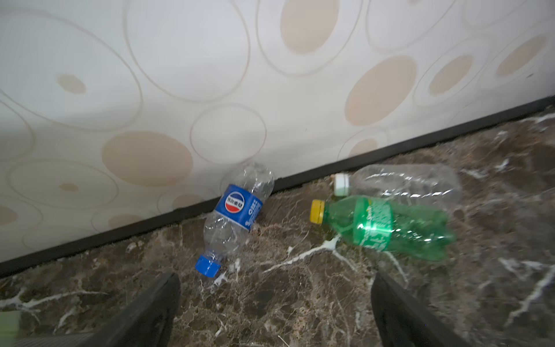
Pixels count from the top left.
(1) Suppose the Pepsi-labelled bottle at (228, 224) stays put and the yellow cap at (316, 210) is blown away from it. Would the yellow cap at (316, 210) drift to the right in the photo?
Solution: yes
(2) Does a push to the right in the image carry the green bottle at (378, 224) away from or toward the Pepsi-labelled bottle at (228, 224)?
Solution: away from
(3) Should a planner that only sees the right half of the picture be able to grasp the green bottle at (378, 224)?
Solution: yes
